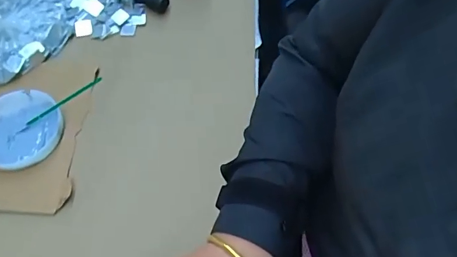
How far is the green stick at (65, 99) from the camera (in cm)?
48.7
